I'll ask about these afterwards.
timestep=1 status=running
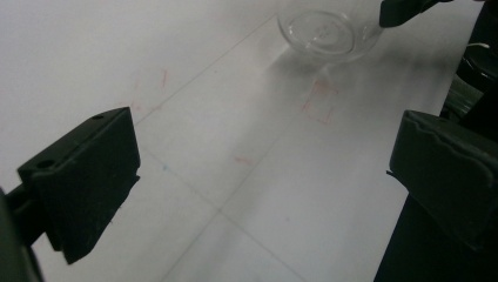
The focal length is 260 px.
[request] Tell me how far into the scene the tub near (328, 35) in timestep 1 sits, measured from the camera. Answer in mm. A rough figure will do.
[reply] 278 mm
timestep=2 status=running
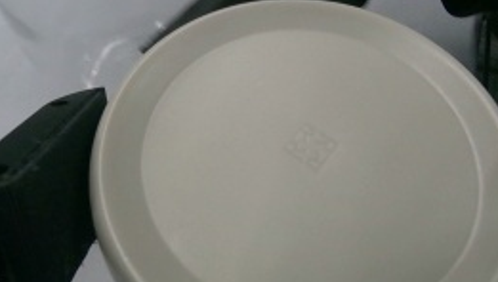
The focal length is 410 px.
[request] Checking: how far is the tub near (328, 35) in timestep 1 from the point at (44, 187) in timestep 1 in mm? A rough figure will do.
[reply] 289 mm
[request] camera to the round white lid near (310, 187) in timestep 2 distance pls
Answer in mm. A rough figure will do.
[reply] 75 mm
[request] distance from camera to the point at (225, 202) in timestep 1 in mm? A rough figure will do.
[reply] 174 mm
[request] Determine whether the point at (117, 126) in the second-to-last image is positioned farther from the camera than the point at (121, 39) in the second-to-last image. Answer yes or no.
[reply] no
